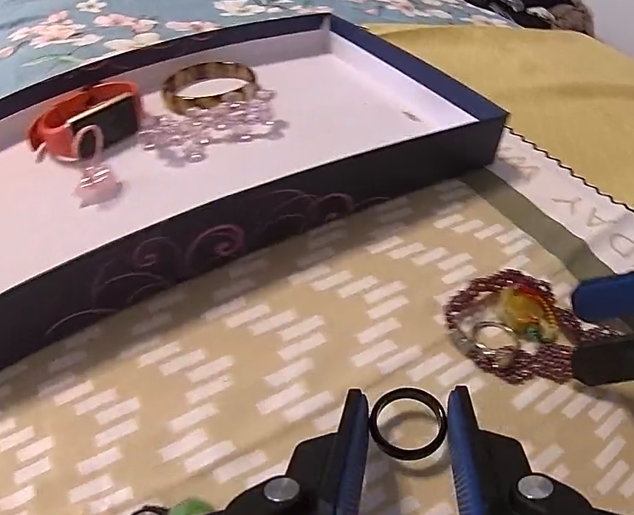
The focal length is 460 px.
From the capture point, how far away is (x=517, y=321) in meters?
0.152

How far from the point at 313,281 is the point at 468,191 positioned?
0.096 m

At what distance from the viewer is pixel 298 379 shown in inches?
5.60

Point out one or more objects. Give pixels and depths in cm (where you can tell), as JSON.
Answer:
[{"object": "black ring", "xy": [408, 420]}, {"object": "small pink charm", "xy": [98, 184], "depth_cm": 20.1}, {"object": "clear bead bracelet", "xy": [209, 132]}, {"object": "dark red bead necklace", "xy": [512, 321]}, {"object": "dark box lid tray", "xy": [194, 261], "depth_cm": 16.5}, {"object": "yellow-green patterned blanket", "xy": [253, 372], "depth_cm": 14.4}]

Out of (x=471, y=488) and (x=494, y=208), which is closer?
(x=471, y=488)

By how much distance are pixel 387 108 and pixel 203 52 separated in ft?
0.445

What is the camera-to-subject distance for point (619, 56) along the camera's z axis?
422 millimetres

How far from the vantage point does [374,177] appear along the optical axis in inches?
7.40

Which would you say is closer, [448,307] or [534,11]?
[448,307]

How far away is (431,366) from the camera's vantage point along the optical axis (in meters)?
0.145

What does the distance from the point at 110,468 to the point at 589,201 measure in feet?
0.821

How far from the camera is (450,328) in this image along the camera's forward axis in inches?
6.14

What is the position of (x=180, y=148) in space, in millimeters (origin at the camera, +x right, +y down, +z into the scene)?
(-73, -57, 229)

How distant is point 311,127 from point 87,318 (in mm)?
156

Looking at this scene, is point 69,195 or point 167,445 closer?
point 167,445

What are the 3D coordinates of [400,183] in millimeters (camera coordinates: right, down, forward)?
(37, -34, 201)

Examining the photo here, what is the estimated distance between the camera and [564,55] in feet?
1.276

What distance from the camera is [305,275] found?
0.568 ft
